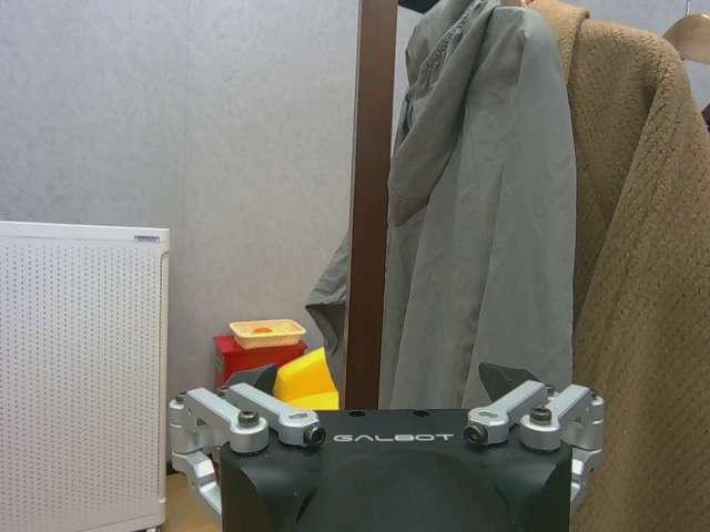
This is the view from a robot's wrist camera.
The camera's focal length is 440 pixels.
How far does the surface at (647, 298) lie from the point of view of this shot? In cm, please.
24.5 cm, roughly.
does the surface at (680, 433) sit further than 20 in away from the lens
No.
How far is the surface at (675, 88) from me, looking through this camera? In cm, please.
It's 24.7 cm away.
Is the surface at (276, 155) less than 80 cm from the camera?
No.
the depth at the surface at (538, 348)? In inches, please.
Approximately 8.5 in.
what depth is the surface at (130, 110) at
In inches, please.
Looks like 63.4 in.
